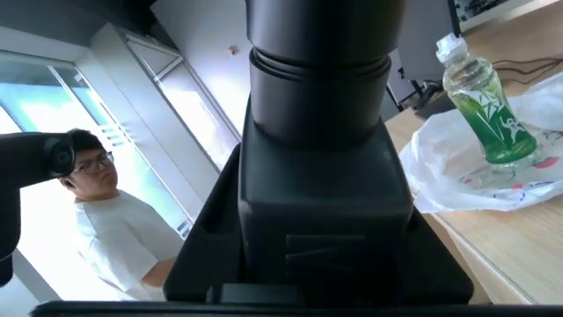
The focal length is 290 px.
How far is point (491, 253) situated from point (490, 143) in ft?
0.644

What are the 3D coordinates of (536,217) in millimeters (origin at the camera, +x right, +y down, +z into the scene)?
(281, 64, 310)

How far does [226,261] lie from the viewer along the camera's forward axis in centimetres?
7.0

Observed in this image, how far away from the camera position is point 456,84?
0.436m

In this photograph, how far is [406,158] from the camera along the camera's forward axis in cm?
53.8

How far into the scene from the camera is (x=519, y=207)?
32.1cm

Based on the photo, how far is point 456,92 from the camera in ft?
1.439

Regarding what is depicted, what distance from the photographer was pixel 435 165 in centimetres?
50.6

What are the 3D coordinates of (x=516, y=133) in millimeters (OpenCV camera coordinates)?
(349, -38, 416)

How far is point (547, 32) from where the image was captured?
0.696m

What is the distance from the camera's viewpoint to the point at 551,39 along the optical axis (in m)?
0.695

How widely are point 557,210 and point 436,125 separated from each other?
0.836 ft

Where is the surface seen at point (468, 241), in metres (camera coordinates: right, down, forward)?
(0.232, 0.100, 0.348)

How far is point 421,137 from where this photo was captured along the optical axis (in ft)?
1.723
